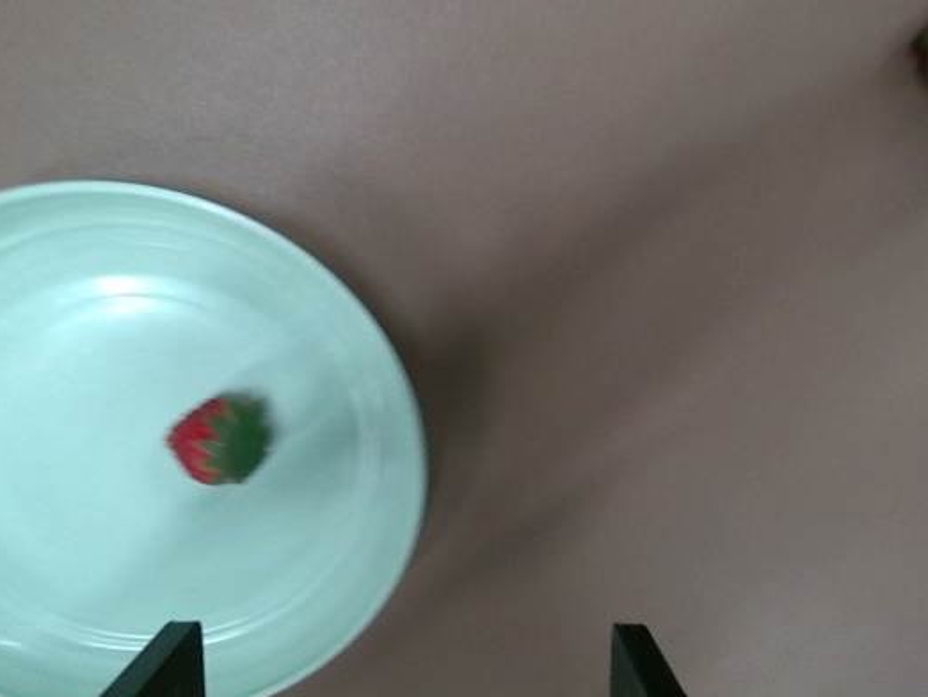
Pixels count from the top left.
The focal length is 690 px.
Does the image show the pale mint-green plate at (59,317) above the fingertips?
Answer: yes
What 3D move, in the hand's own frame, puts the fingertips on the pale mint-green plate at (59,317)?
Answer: left 12.3 cm, up 7.6 cm, forward 7.3 cm
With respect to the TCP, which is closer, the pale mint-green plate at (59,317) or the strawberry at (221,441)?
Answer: the strawberry
